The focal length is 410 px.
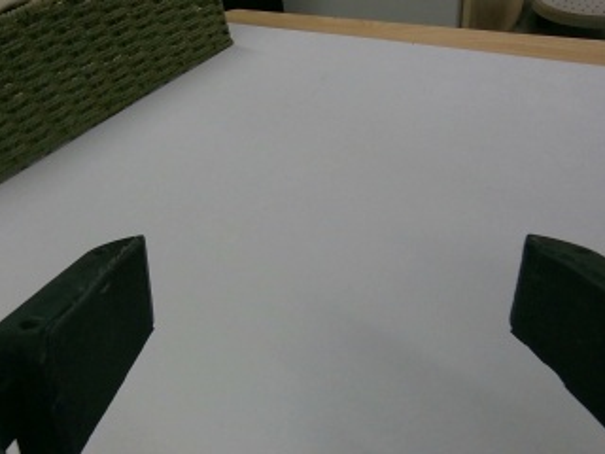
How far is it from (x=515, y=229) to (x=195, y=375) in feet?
0.64

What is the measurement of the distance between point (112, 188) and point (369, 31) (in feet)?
1.23

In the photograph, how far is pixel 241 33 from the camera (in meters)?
0.56

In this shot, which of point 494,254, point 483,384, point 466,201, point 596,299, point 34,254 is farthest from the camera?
point 34,254

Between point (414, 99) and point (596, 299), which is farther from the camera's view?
point (414, 99)

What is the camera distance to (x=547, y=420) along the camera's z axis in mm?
167

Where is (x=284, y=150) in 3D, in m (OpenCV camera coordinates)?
(-0.015, -0.062, 0.335)

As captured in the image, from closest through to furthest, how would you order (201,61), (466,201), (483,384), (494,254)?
(483,384) < (494,254) < (466,201) < (201,61)

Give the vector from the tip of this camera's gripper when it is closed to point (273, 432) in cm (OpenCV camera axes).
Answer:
(-2.0, 8.5, 7.0)

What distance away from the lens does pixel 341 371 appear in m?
0.20

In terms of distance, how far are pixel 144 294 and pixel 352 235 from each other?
0.593 ft

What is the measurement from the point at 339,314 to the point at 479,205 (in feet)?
0.38

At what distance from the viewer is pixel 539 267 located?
90 millimetres

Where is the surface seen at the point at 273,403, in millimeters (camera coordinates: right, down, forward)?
(-14, 83, 192)

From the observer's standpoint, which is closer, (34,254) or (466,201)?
(466,201)

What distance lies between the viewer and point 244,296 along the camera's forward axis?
9.40 inches

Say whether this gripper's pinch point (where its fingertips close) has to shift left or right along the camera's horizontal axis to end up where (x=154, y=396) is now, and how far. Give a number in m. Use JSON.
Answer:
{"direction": "left", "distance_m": 0.081}

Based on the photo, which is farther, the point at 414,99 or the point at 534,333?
the point at 414,99

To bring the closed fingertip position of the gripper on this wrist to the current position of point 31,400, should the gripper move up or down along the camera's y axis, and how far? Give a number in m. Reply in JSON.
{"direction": "down", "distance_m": 0.019}

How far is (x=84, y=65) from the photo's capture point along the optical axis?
0.40 metres

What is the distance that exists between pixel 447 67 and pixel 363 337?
0.956 feet

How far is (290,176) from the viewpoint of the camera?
1.015 ft

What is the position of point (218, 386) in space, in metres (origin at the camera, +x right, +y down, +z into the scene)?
(-0.042, 0.079, 0.202)

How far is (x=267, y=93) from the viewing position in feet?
1.35

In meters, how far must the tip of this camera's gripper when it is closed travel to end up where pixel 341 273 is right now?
0.13

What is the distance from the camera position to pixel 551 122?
11.90 inches

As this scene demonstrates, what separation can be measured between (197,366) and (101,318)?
0.15 m
